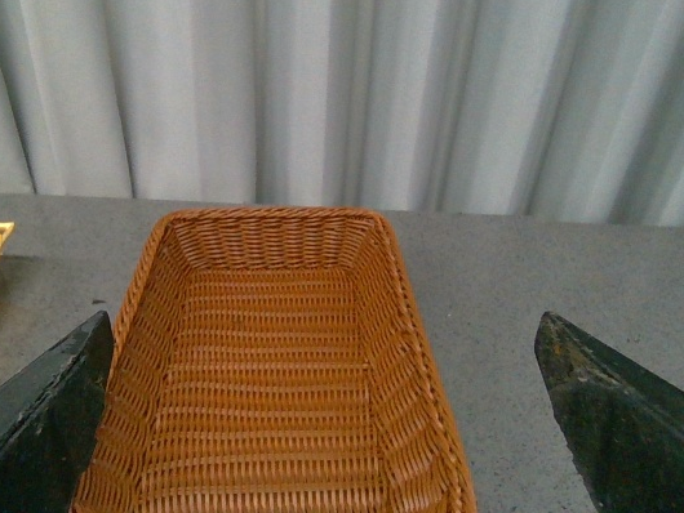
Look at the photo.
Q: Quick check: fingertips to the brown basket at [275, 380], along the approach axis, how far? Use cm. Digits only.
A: 22
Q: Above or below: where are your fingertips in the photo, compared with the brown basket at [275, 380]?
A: above
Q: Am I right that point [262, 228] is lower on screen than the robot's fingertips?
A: no
